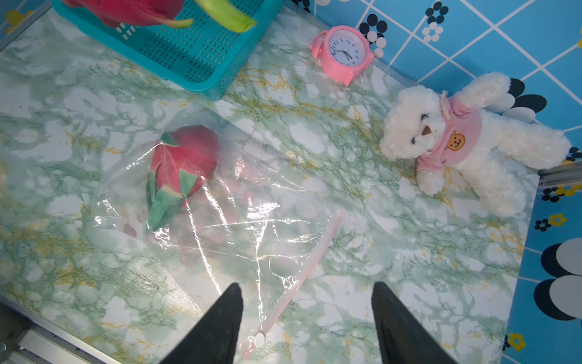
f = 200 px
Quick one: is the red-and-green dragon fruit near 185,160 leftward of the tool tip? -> yep
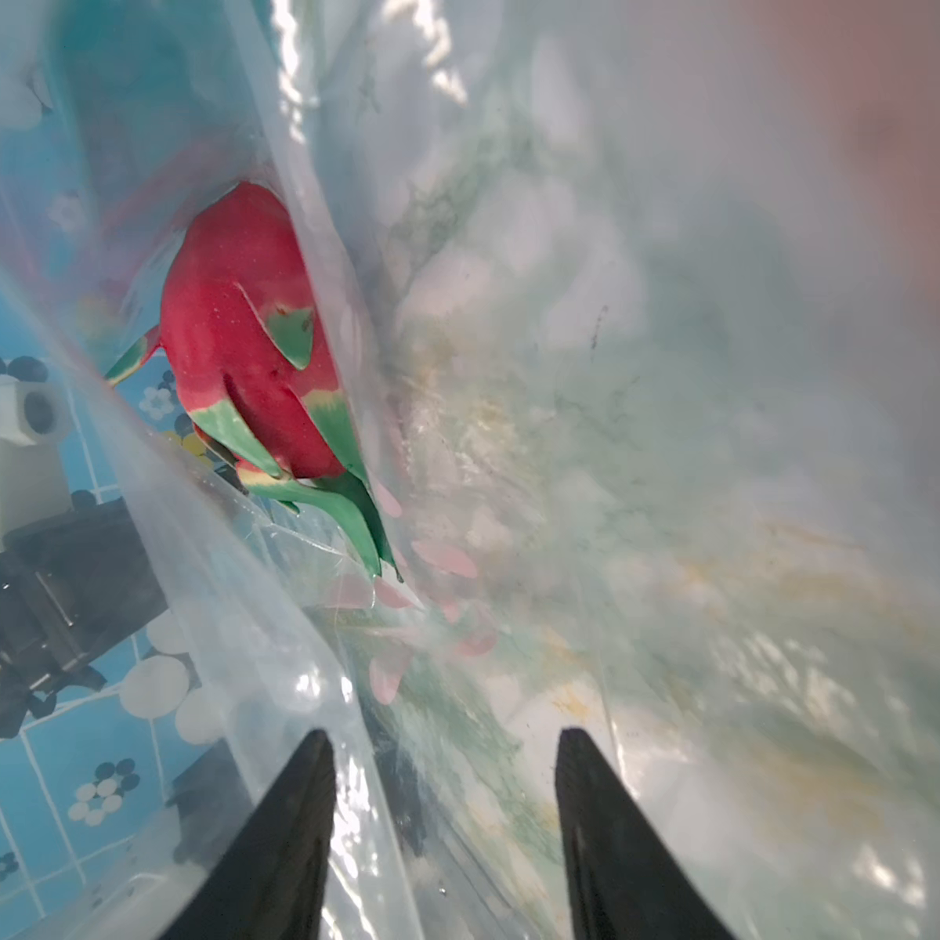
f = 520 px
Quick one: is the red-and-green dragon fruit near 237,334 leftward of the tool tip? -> yep
